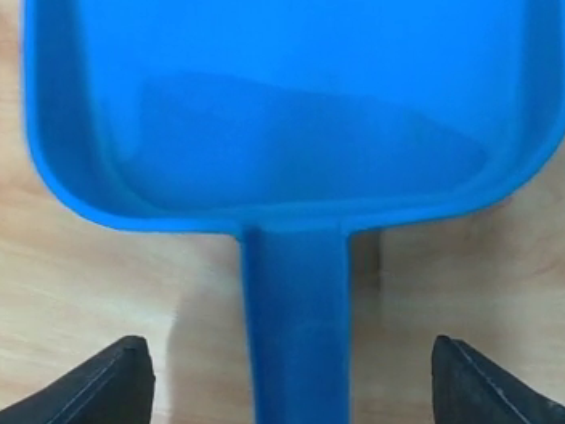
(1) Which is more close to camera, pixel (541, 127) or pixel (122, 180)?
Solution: pixel (541, 127)
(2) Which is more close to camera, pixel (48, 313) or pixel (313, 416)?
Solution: pixel (313, 416)
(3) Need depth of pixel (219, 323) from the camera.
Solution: 163 millimetres
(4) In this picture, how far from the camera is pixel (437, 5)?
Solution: 163 millimetres
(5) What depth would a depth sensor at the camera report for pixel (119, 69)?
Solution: 172 millimetres
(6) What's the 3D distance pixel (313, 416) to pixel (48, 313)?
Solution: 74 millimetres
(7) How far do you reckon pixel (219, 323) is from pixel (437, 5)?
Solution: 90 millimetres
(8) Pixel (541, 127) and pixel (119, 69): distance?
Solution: 99 millimetres
